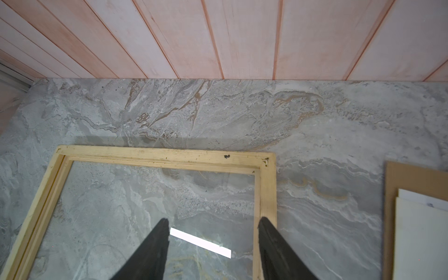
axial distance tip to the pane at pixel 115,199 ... 0.09 m
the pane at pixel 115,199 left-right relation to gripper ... left
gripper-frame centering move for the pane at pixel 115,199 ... left 0.13 m / down 0.08 m
